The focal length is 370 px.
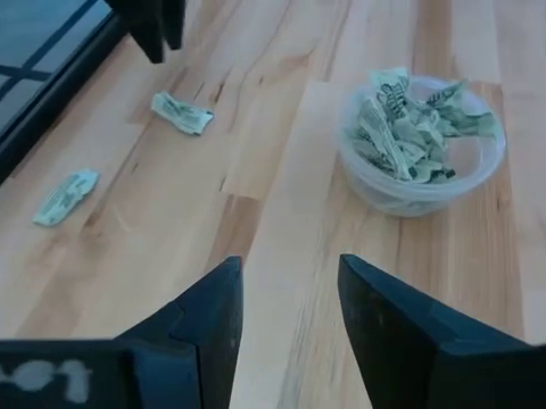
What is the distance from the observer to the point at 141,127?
1.097 feet

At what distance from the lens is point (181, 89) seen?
0.36 metres

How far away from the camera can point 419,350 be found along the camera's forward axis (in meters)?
0.06

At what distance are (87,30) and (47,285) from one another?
222.4cm

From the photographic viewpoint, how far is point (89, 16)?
6.887ft

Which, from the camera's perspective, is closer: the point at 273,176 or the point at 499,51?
the point at 273,176

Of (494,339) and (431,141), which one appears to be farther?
(431,141)

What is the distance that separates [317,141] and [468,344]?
26.7 cm

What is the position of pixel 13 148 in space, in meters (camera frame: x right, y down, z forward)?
(-0.226, -0.049, 0.311)

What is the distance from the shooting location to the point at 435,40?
1.271ft

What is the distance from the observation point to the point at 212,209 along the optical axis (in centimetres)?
28.0

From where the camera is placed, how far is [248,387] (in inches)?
8.20

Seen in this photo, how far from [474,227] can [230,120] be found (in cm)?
21.5

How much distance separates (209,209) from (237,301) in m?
0.20

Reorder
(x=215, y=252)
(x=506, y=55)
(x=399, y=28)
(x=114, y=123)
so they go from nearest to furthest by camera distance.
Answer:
1. (x=215, y=252)
2. (x=114, y=123)
3. (x=506, y=55)
4. (x=399, y=28)

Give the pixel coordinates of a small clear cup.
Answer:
(420, 141)

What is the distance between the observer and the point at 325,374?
0.21 metres

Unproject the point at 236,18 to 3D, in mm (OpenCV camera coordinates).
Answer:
(-44, -218, 431)
